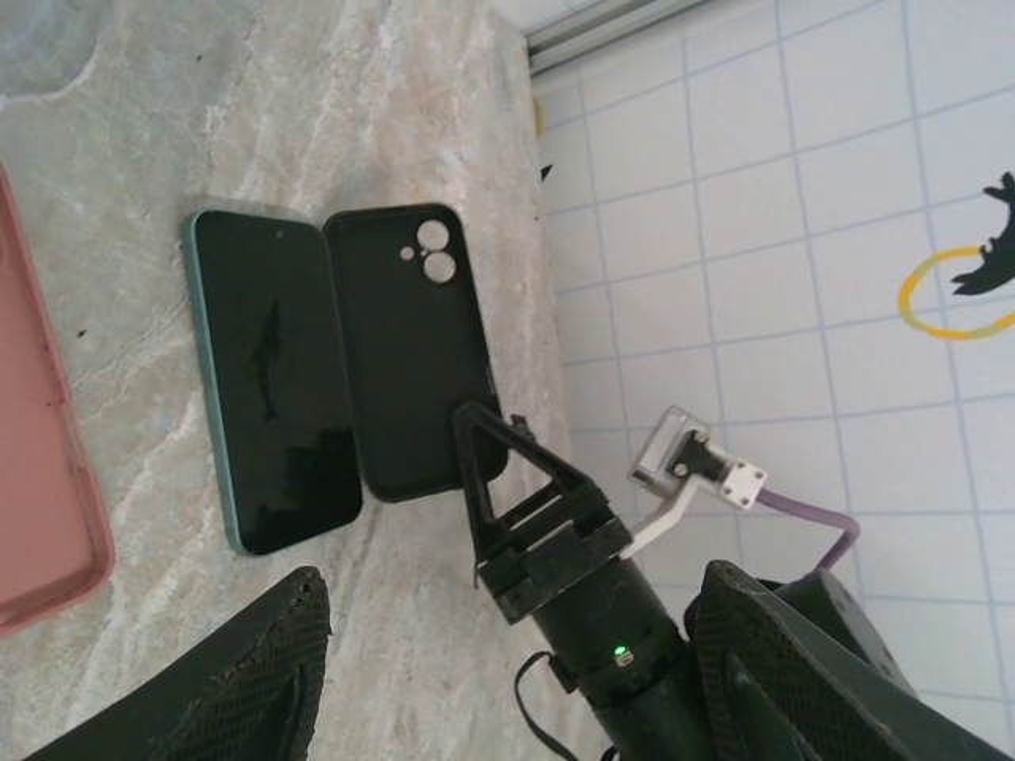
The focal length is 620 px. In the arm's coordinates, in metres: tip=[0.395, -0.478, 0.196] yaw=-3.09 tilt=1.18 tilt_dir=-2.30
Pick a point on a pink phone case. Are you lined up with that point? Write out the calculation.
Pink phone case: at (54, 527)
Spot straight below the gripper: left of the picture
Offset right in the picture: about 0.014 m
Offset up in the picture: about 0.012 m
Picture right, in the arm's axes = (cos(yaw), sin(yaw)) = (cos(-3.09), sin(-3.09)) = (-0.999, -0.052)
Picture up, in the arm's axes = (-sin(yaw), cos(yaw)) = (0.052, -0.999)
Move = offset right * picture right + offset up * picture up = 0.014 * (-0.999, -0.052) + 0.012 * (0.052, -0.999) = (-0.013, -0.013) m
New position = tip + move = (0.395, -0.478) + (-0.013, -0.013) = (0.382, -0.491) m
Length of the move = sqrt((-0.013)^2 + (-0.013)^2) = 0.018 m
Lined up (within 0.02 m)? 0.018 < 0.02, so yes
